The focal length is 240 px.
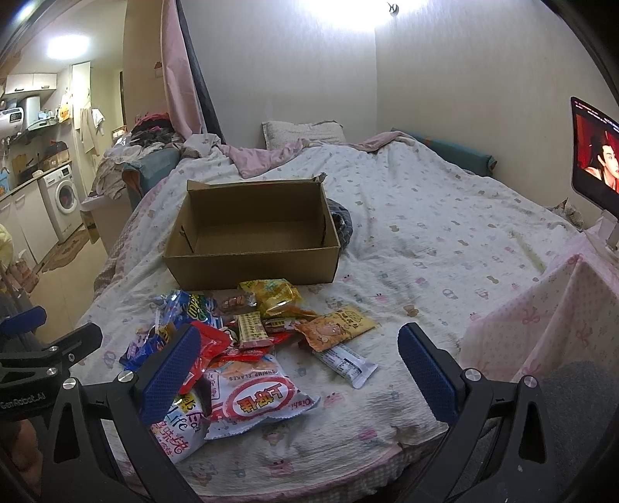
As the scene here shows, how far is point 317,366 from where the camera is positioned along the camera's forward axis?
265 millimetres

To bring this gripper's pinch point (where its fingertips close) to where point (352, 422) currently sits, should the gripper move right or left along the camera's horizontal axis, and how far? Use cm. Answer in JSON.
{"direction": "right", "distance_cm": 4.8}

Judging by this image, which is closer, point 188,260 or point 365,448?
point 365,448

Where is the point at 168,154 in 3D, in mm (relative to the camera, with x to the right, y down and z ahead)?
(-525, -410, 786)

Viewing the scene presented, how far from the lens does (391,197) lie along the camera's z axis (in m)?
0.683

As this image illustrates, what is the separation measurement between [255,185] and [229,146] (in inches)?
31.43

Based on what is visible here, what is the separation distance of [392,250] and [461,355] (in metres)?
0.281

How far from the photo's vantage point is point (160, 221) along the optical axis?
546 mm

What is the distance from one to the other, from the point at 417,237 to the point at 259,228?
35.8 centimetres

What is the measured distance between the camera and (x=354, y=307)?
35.5 cm

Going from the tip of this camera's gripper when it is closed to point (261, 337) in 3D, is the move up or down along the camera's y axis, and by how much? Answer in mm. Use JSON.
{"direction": "down", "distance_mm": 51}

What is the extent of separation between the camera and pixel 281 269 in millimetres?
376

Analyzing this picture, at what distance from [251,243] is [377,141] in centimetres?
115.7

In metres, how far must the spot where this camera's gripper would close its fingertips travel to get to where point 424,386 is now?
0.074

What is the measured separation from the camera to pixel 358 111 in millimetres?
1698

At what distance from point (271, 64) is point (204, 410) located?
1991mm

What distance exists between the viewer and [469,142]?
0.946 meters

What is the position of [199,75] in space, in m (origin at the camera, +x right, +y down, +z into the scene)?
(-0.578, -1.050, 0.984)

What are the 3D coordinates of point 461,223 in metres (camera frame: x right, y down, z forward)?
(0.451, -0.094, 0.549)

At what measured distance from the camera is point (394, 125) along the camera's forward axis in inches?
61.42

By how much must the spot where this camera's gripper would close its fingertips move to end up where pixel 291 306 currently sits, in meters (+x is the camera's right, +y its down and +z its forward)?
(-0.012, 0.028, 0.177)

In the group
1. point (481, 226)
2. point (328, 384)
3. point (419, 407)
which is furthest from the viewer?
point (481, 226)

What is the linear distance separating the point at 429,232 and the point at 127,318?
0.669 m

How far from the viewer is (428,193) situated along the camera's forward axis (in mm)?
737

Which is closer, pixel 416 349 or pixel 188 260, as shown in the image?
pixel 416 349

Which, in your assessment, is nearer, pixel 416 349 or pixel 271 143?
pixel 416 349

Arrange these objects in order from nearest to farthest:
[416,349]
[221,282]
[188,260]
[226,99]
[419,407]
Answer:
[416,349] → [419,407] → [188,260] → [221,282] → [226,99]
